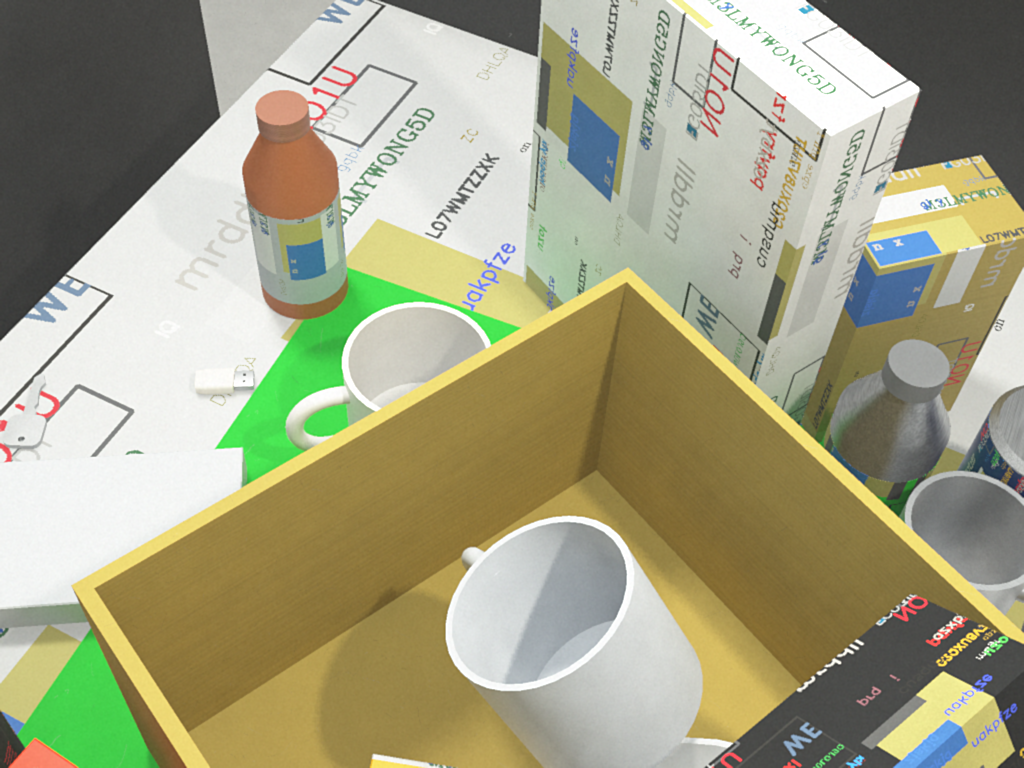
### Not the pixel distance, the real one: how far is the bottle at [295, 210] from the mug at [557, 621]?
292 mm.

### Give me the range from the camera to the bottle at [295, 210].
771 mm.

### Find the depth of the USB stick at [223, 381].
806 mm.

